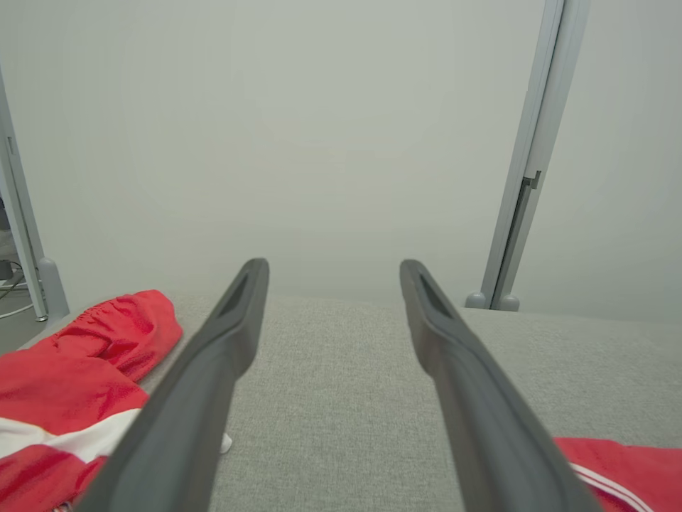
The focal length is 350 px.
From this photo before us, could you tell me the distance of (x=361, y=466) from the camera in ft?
0.775

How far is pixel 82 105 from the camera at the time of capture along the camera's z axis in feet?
2.103

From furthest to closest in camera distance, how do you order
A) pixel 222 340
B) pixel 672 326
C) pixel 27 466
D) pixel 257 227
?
pixel 257 227 > pixel 672 326 > pixel 27 466 > pixel 222 340

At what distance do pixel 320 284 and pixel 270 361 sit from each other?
0.427 meters

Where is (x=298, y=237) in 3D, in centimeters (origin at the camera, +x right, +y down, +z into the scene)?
(-8.7, -3.7, 71.7)

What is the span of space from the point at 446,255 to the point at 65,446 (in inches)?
25.19

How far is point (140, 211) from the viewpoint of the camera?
0.722 metres

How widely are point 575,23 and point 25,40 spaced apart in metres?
0.959

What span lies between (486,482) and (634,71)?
2.496 ft

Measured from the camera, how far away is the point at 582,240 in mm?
672

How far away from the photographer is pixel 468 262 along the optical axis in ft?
2.330

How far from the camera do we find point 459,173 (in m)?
0.639

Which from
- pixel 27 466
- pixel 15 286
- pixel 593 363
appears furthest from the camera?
pixel 15 286

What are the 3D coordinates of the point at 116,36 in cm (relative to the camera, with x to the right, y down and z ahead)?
(-39.4, -38.6, 58.8)

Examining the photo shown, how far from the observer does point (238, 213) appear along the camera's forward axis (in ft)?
2.314

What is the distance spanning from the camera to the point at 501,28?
1.773 ft

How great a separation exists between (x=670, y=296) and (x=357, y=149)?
2.379 feet

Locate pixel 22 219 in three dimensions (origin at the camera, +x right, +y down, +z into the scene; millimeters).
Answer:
(-742, -85, 789)

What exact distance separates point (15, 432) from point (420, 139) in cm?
62.6

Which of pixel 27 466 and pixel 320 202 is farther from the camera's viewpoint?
pixel 320 202

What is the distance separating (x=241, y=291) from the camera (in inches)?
3.55

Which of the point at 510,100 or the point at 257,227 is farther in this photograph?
the point at 257,227
